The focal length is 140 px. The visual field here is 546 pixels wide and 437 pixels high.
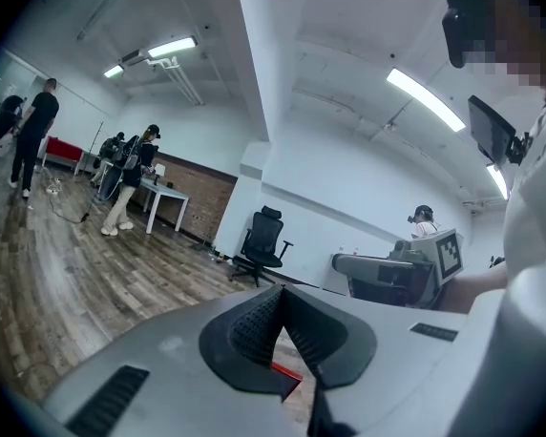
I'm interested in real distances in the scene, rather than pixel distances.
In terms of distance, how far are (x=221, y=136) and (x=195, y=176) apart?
3.151 feet

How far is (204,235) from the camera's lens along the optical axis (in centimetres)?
262.4

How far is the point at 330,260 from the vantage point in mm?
2376

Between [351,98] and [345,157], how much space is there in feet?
3.382

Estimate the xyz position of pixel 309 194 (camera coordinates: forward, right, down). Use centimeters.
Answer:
(235.0, 61.5, -40.9)

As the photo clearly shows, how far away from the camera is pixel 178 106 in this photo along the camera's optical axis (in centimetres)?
267.1

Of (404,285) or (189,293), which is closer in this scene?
(404,285)

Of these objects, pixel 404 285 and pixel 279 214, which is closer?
pixel 404 285

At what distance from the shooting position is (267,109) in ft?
5.225

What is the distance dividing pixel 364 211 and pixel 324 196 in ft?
2.569

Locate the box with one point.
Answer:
[286,373]

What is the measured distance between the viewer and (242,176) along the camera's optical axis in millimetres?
2407

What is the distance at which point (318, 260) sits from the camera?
2402 mm

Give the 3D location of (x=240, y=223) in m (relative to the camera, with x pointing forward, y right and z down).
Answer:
(2.390, -0.551, 0.089)

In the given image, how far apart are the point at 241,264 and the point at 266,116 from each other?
2.303 metres

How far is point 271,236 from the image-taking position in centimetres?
228.9

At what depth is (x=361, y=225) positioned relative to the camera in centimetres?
232.4

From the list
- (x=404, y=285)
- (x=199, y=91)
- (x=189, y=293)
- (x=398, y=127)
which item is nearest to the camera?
(x=404, y=285)
